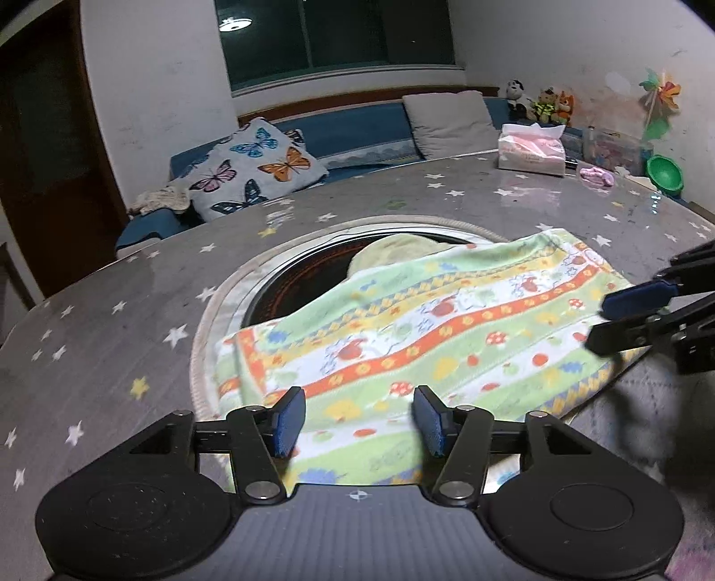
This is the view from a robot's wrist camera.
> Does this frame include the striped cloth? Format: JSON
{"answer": true}
